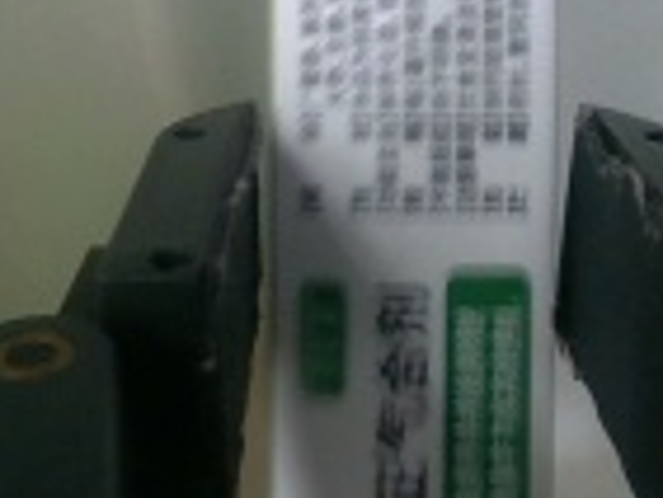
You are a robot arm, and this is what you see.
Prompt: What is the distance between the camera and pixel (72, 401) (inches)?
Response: Looks like 2.7 inches.

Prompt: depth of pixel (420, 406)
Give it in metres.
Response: It's 0.088 metres away.

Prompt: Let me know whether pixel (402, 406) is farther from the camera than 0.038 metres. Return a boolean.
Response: True

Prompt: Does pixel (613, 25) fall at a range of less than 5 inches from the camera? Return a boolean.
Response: False

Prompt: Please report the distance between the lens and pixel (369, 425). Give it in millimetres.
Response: Roughly 88 millimetres.

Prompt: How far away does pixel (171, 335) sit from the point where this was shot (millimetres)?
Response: Pixel (171, 335) sits about 76 millimetres away.

